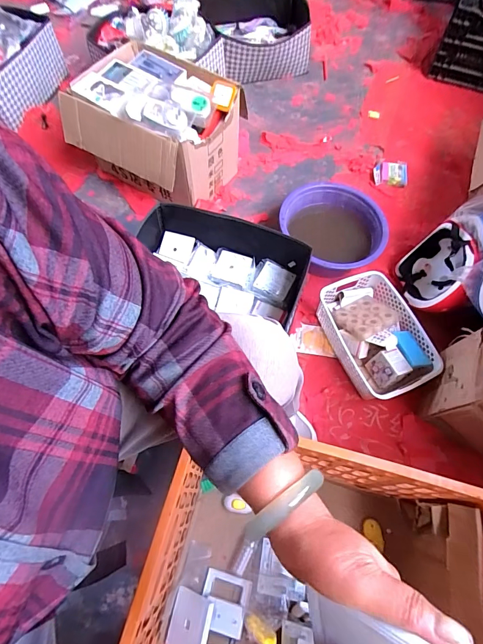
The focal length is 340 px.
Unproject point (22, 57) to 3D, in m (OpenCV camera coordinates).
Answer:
(-0.863, -1.044, 1.359)

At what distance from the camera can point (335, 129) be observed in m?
1.260

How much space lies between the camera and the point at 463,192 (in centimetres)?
101.4

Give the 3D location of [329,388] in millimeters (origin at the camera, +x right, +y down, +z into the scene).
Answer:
(215, 162, 843)

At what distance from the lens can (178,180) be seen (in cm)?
99.9

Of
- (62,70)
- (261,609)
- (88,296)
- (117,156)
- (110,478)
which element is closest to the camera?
(88,296)

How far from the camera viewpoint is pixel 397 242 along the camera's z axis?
1.048m

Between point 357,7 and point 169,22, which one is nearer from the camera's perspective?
point 169,22

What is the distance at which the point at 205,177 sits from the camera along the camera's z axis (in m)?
1.010

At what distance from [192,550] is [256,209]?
0.920 m

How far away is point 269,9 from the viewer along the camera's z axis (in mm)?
1380

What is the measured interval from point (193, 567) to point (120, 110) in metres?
1.036

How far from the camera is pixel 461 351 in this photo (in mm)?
743

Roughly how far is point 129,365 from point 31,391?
100mm

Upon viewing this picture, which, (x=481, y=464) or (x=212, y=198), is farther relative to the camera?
(x=212, y=198)

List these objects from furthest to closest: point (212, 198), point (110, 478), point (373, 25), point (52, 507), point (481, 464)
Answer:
point (373, 25), point (212, 198), point (481, 464), point (110, 478), point (52, 507)

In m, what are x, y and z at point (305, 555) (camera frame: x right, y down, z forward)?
(0.042, 0.153, 0.225)

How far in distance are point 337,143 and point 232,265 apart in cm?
71.3

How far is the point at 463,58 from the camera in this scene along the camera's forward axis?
50.96 inches

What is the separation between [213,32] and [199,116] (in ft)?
2.227

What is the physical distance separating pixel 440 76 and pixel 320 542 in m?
1.773

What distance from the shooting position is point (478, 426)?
0.650 meters

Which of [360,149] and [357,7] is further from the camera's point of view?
[357,7]
